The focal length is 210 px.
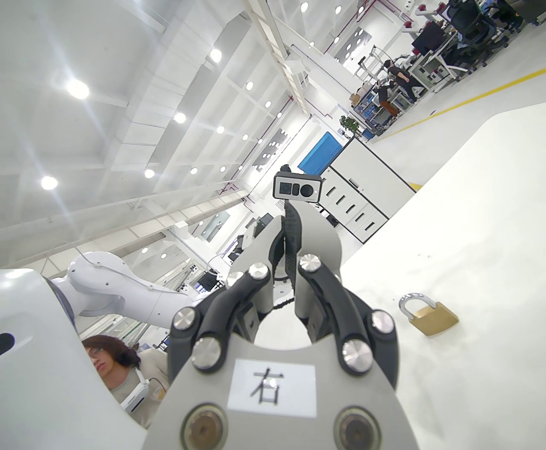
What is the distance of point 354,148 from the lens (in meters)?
2.00

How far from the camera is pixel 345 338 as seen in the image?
0.219ft

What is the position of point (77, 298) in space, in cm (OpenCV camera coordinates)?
(-43.8, 19.9, 42.3)

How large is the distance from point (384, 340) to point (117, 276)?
585 mm

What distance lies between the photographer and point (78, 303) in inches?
16.63

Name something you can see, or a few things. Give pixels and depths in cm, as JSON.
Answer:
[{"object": "padlock", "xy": [428, 315], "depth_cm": 22.0}]

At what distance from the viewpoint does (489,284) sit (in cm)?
20.9

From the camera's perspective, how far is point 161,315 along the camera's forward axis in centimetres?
48.0

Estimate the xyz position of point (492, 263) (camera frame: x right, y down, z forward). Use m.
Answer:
(0.261, 0.063, 0.221)

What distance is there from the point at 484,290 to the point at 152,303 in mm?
612

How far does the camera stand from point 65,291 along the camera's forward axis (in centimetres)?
41.1

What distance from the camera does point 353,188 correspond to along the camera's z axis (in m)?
2.07

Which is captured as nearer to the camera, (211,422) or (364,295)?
(211,422)

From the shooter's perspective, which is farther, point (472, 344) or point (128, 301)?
point (128, 301)

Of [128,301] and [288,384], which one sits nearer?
[288,384]

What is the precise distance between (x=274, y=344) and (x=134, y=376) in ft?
2.40

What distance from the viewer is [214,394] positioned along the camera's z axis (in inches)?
2.19

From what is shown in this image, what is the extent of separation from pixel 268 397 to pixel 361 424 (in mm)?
26
